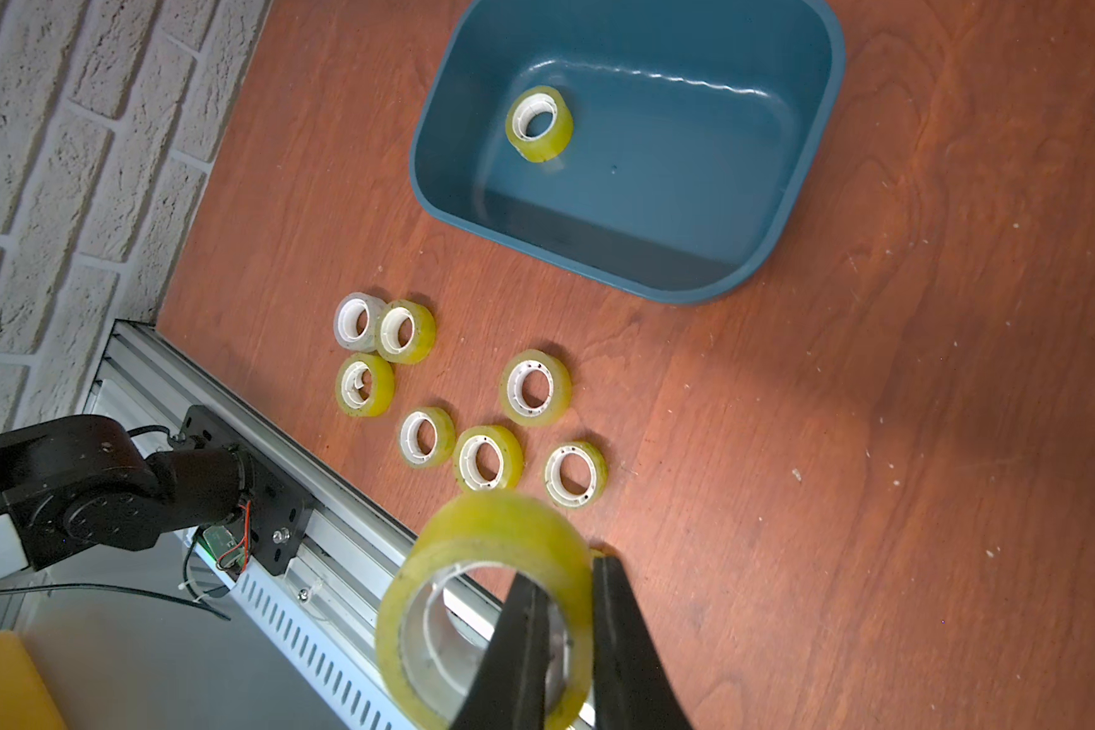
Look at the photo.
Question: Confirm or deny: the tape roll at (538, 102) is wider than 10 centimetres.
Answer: No

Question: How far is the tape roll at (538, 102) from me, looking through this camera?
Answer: ~0.316 metres

